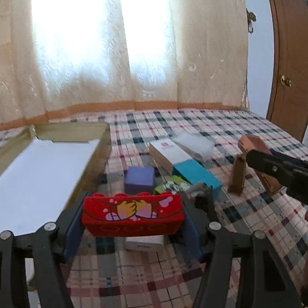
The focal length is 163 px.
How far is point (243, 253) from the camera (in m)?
0.057
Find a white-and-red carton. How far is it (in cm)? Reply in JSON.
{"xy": [167, 155], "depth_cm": 24.9}
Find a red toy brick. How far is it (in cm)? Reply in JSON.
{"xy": [133, 214], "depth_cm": 9.1}
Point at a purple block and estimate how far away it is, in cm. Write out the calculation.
Pixel: (140, 180)
Edge pixels: (124, 180), (155, 180)
Size in the image = 155 − 124 = 31 px
Physical size ≈ 4.0 cm
Depth = focal length × physical size ÷ size in the image = 163 × 4.0 ÷ 31 = 21.0 cm
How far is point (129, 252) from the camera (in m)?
0.142
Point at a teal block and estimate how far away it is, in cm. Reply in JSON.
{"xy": [198, 176], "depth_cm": 19.6}
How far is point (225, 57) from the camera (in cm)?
42.4
